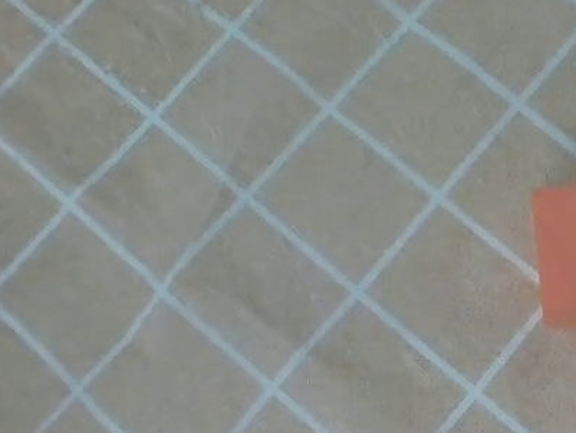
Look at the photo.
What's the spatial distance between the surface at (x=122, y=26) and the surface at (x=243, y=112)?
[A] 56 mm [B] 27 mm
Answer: [A]
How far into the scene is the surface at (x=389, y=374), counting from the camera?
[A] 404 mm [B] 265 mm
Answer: [A]
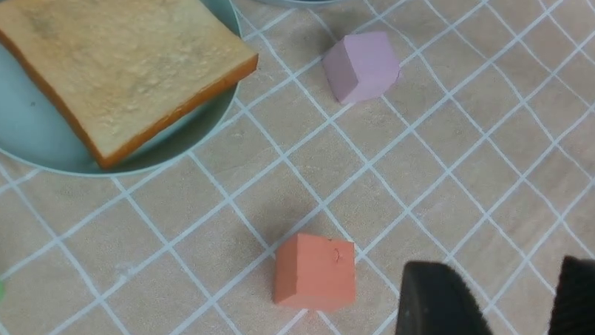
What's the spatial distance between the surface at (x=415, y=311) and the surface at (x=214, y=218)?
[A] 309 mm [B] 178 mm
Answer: [A]
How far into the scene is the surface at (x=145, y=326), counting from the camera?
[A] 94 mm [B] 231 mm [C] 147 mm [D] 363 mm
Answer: [D]
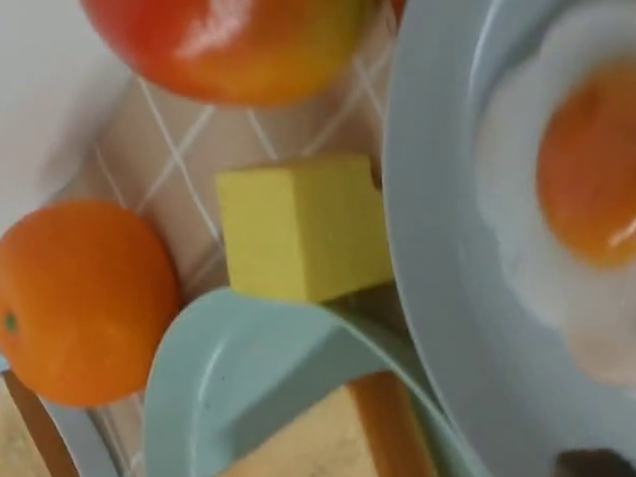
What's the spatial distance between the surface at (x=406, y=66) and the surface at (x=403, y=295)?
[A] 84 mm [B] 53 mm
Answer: [B]
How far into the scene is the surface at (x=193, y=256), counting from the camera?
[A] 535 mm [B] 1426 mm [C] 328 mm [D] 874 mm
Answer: [C]
